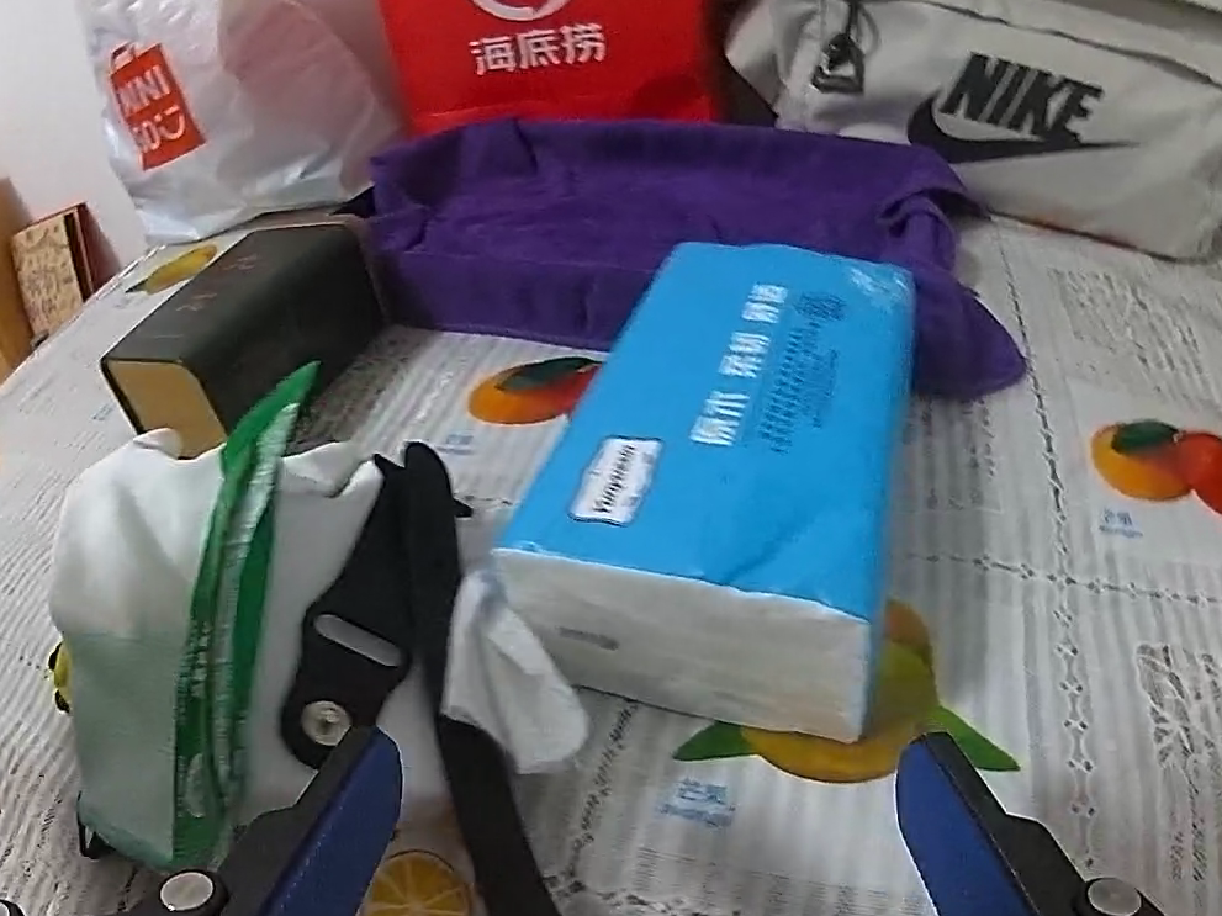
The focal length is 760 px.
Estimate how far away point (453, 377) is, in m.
0.32
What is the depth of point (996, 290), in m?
0.33
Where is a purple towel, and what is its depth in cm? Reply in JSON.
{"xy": [532, 231], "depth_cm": 40.7}
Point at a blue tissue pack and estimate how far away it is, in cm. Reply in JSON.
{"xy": [689, 552], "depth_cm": 16.3}
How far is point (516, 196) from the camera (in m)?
0.45
